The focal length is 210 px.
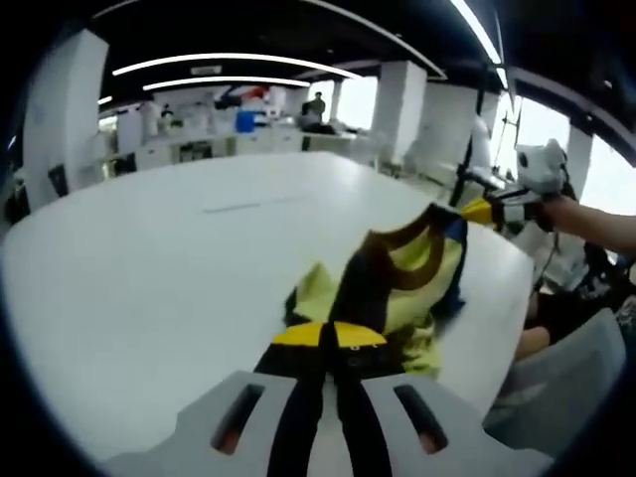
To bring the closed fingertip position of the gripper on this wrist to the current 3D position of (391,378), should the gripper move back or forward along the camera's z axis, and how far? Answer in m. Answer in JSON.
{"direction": "back", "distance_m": 0.064}

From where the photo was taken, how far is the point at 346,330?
0.098 meters

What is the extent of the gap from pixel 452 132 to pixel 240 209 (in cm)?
482.2

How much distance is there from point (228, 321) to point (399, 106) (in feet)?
14.547

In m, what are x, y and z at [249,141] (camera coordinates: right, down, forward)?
(-0.845, -1.024, 2.080)

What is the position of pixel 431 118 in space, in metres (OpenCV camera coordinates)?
(2.426, -2.645, 3.893)

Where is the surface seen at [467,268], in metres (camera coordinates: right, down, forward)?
(0.286, 0.070, 0.355)

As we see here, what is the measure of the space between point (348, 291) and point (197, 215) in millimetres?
416

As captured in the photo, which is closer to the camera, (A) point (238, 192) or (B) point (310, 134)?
(A) point (238, 192)

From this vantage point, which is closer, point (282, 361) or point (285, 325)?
point (282, 361)

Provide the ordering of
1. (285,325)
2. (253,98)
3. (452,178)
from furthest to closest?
(253,98) → (452,178) → (285,325)

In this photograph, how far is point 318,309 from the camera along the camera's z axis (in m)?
0.213

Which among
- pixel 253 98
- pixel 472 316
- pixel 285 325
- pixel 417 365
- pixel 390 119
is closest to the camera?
pixel 417 365

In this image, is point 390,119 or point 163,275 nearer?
point 163,275

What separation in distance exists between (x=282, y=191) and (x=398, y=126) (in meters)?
3.945

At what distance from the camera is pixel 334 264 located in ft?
1.076

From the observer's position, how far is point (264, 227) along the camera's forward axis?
1.302 ft

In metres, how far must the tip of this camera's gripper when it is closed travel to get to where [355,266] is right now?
0.039

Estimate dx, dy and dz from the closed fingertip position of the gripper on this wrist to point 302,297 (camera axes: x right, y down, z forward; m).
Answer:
(-0.023, 0.019, 0.100)

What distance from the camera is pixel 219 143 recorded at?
395.1 centimetres

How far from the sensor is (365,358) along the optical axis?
0.074 m

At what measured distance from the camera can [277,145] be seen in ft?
7.494

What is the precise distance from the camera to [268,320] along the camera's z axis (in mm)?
225

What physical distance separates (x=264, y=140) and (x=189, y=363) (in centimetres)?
241.0

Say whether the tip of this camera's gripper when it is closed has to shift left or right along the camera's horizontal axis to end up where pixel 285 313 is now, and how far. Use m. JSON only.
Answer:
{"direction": "left", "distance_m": 0.045}

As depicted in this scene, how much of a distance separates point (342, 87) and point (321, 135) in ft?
12.914

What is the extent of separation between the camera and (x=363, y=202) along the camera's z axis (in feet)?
1.867
